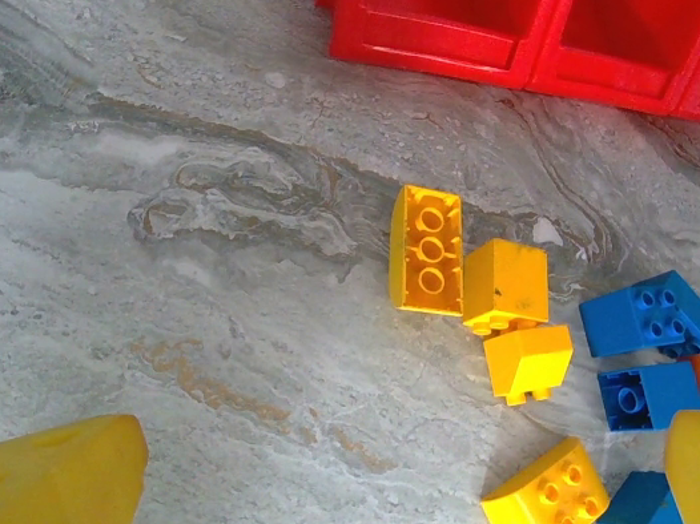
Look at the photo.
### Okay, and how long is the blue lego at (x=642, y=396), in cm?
4.9 cm

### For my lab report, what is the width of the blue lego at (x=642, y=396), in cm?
3.1 cm

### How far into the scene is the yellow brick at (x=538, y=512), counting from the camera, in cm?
23.3 cm

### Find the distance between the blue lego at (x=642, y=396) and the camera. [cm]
27.3 cm

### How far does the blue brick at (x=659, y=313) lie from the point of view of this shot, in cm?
27.8 cm

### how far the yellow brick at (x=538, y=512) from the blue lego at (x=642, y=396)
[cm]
8.7 cm

